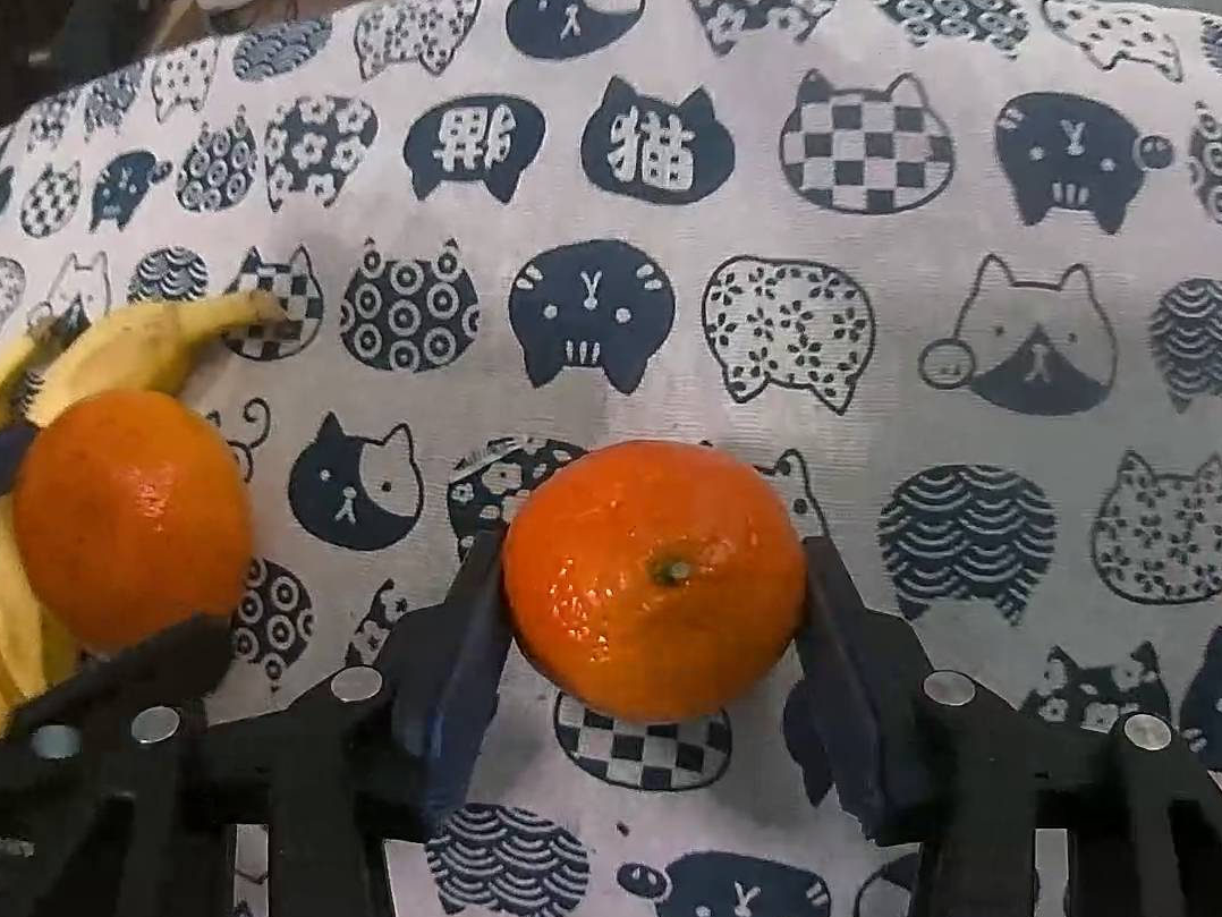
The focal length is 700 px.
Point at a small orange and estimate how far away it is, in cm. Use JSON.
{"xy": [653, 565], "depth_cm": 9.1}
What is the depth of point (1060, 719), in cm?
12.0
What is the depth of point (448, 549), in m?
0.157
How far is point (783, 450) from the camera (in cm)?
14.9
